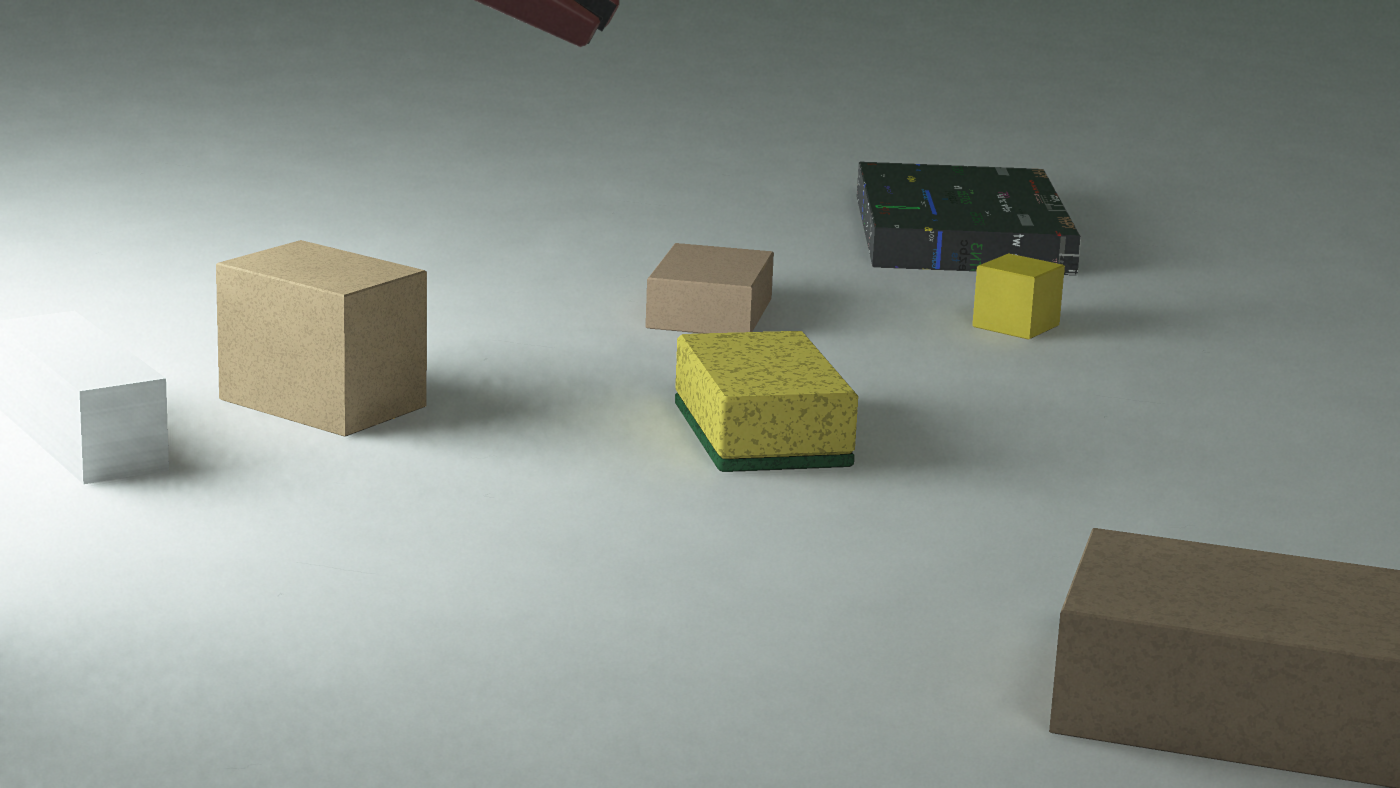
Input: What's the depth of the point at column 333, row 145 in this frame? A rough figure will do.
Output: 1.7 m
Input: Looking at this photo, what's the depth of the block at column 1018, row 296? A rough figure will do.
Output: 1.3 m
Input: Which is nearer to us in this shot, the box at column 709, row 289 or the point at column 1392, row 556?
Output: the point at column 1392, row 556
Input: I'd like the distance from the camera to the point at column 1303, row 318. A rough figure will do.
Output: 1.4 m
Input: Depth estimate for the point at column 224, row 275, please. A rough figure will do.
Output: 1.1 m
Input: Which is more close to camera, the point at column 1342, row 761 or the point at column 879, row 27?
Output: the point at column 1342, row 761
